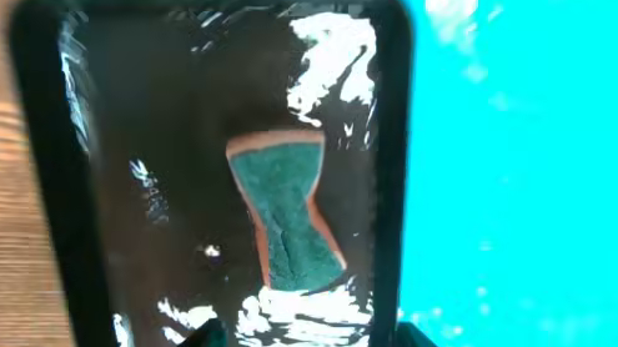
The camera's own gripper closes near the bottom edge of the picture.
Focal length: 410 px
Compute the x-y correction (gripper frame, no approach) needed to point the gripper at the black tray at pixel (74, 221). 13.8cm to the left, 4.5cm down
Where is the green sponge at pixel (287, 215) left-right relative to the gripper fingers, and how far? 1.2cm to the left
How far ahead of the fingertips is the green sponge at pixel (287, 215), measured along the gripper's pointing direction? roughly 13.1cm
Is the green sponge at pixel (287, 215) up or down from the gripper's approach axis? down
